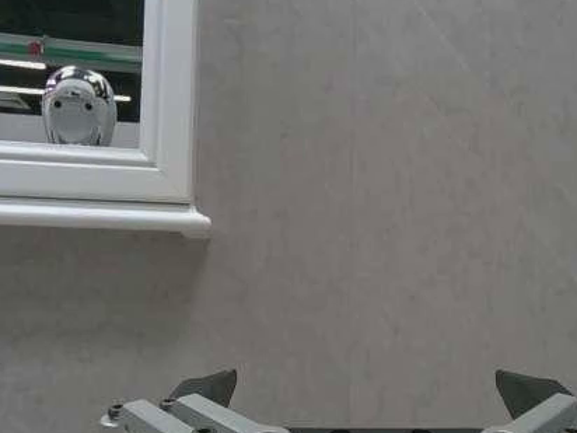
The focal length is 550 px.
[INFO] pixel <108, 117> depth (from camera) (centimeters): 56
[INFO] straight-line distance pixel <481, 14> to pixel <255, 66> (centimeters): 28
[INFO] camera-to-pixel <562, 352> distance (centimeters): 64
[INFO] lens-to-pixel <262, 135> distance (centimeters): 61
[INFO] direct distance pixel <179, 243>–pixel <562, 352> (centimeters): 48
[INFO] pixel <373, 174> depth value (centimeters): 62
